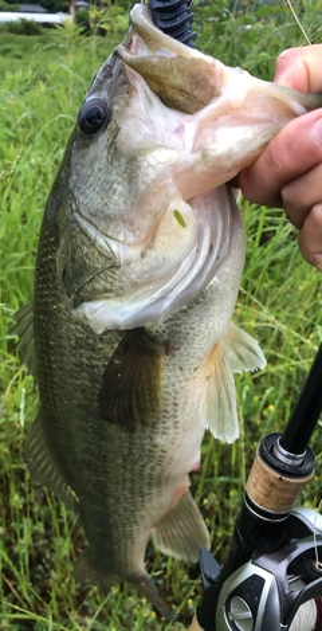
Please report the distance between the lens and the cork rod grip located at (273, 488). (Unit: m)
Close to 0.434 m.
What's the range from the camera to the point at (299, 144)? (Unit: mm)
378 mm or so.
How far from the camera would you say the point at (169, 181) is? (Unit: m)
Maybe 0.405 m.
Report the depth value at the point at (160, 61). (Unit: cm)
Looks like 38.0 cm.
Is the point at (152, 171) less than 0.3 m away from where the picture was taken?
No
